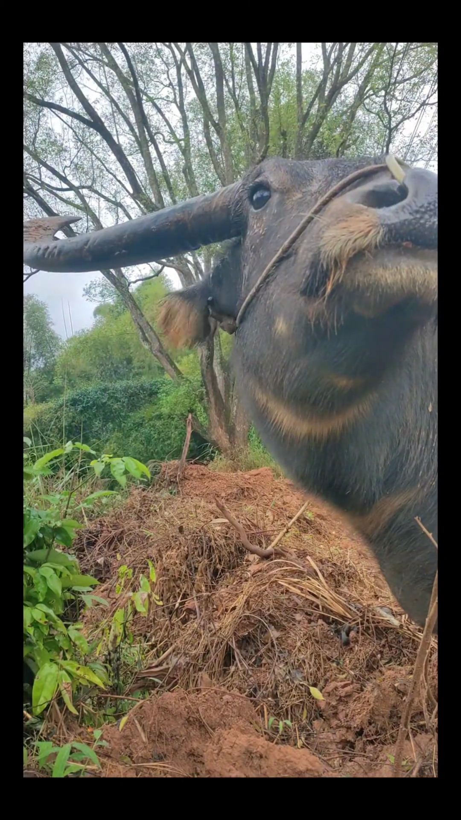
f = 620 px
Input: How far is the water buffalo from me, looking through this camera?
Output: Its depth is about 1.21 metres.
